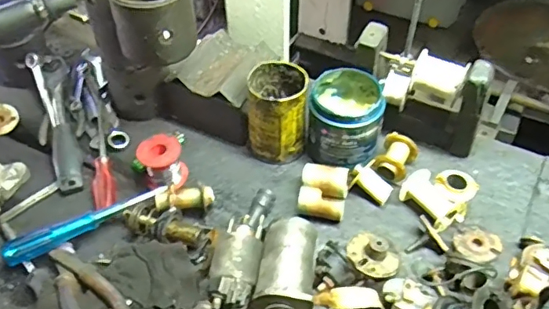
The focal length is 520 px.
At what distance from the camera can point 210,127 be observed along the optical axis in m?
0.718

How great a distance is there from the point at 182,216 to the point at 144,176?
94 millimetres

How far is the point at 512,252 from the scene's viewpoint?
1.942 feet

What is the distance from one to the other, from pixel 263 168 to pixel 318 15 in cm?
64.6

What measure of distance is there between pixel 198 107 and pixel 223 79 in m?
0.053

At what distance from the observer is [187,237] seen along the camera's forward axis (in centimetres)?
58.9

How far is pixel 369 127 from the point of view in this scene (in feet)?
2.048

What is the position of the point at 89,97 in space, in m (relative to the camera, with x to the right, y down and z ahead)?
(-0.272, -0.084, 0.766)

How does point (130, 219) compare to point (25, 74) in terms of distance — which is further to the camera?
point (25, 74)

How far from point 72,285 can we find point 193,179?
0.629 ft

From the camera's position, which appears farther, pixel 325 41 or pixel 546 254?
pixel 325 41

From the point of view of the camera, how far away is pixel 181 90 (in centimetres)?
69.3

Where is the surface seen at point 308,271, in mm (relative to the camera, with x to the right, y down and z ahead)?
(35, 121, 534)

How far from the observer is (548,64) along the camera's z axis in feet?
6.915

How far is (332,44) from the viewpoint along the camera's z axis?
1.243m

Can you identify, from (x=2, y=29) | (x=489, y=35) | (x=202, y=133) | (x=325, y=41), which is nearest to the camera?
(x=2, y=29)

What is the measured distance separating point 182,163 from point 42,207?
187 millimetres

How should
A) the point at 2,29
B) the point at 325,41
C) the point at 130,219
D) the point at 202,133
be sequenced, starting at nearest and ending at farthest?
the point at 2,29 → the point at 130,219 → the point at 202,133 → the point at 325,41

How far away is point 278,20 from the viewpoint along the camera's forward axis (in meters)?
0.907

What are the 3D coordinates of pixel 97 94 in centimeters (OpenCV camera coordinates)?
(-26.2, -8.9, 76.8)

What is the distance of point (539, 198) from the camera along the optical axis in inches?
25.48

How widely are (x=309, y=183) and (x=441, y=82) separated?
197mm

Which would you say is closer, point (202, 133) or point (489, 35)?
point (202, 133)
